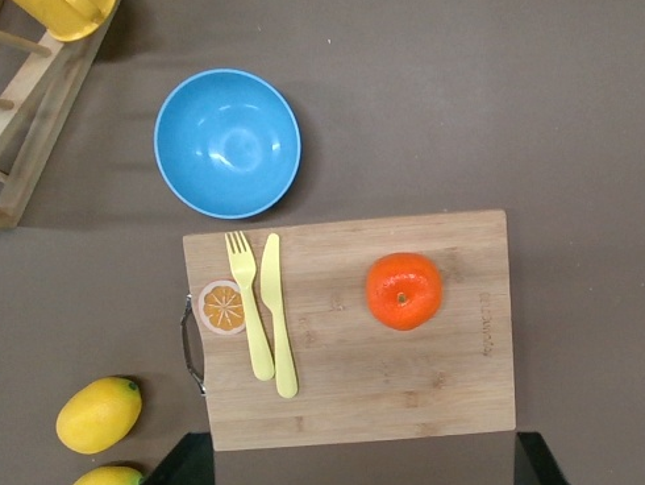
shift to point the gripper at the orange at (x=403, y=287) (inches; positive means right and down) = (0.6, -0.1)
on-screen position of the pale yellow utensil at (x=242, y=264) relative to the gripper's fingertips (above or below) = above
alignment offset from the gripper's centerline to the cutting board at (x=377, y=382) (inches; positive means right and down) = (-0.5, 4.3)
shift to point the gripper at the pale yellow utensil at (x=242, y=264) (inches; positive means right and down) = (-5.8, -0.7)
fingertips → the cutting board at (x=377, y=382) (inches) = 15.1
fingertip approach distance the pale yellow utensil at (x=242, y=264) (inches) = 14.0
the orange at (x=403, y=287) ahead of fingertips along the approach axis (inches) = 12.0
